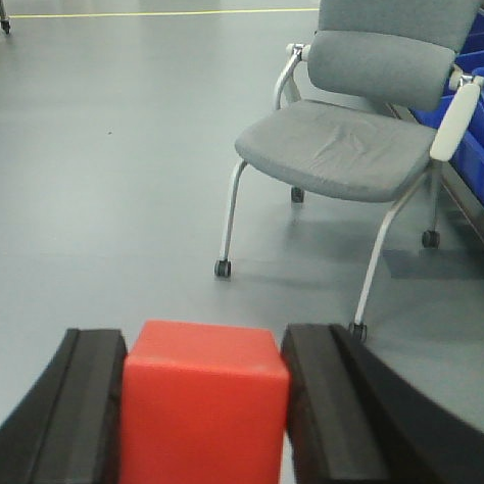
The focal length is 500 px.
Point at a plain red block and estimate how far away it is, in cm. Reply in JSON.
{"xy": [206, 386], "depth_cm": 9.6}
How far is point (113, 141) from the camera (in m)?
2.198
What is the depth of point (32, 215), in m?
1.802
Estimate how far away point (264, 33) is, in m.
3.191
